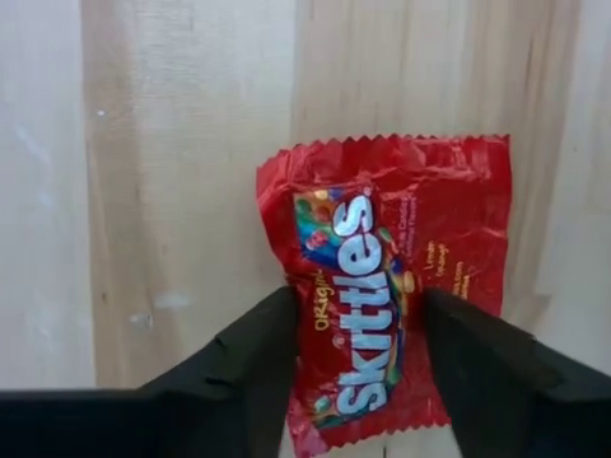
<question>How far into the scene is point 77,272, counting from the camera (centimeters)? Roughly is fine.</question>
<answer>9 centimeters</answer>
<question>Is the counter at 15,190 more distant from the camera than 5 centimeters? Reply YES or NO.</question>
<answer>YES</answer>
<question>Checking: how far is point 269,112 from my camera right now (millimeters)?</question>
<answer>87 millimeters</answer>
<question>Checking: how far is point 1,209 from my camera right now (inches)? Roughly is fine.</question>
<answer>3 inches</answer>
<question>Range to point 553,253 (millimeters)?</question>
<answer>105 millimeters</answer>
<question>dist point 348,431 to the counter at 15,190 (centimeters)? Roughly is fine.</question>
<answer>9 centimeters</answer>
